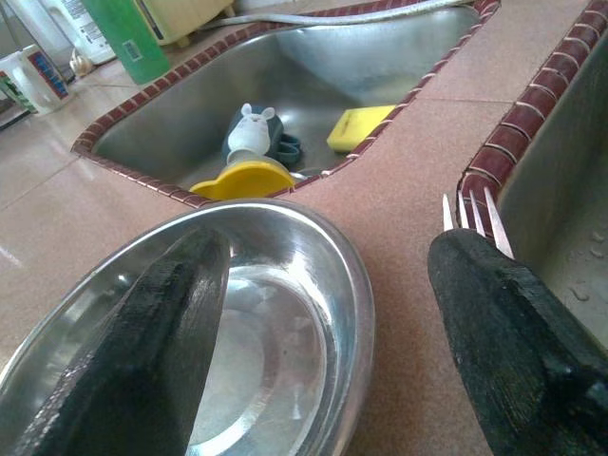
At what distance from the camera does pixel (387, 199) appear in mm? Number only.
185
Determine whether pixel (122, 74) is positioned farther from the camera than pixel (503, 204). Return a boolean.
True
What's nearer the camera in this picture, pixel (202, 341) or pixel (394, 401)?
pixel (202, 341)
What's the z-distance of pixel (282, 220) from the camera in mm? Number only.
160
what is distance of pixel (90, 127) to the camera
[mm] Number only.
481
